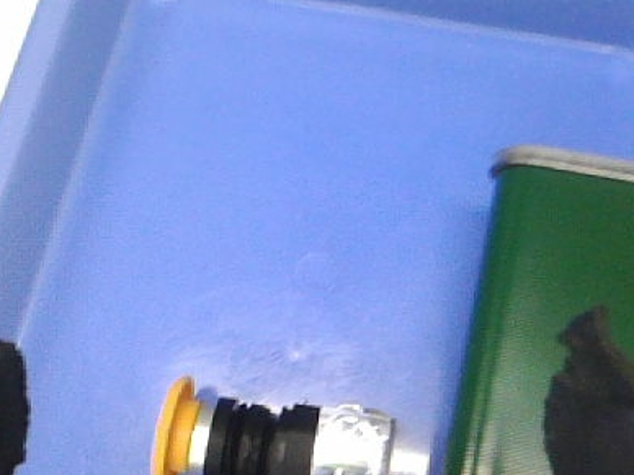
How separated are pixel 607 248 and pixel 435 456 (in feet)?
0.315

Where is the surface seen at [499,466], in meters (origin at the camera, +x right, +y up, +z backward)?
(0.048, -0.060, -0.216)

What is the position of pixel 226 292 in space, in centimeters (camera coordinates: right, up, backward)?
(-3.4, -2.1, -30.1)

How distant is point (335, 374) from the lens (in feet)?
0.949

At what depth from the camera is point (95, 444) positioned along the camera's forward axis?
289 millimetres

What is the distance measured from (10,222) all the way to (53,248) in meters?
0.023

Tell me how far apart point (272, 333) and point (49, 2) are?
0.154m

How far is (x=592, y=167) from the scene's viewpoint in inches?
9.12

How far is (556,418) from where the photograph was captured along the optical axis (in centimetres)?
10.8

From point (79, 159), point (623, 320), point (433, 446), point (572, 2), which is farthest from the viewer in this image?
point (79, 159)

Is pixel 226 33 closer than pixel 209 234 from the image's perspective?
No

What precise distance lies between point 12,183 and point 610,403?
0.812 feet

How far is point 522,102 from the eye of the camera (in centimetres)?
30.7

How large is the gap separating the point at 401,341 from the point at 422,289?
2.1 centimetres

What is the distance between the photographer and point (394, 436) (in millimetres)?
280

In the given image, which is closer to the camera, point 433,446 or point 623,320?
point 623,320

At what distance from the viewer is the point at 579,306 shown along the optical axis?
22.5cm

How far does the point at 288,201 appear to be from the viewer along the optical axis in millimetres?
308

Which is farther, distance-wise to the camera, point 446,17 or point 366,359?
point 446,17

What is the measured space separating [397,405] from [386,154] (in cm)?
9.4

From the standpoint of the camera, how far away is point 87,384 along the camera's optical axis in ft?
0.970

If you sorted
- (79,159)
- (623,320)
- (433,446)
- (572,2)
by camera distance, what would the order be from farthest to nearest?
(79,159), (572,2), (433,446), (623,320)

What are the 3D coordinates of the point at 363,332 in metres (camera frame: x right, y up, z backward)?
(0.017, -0.034, -0.292)
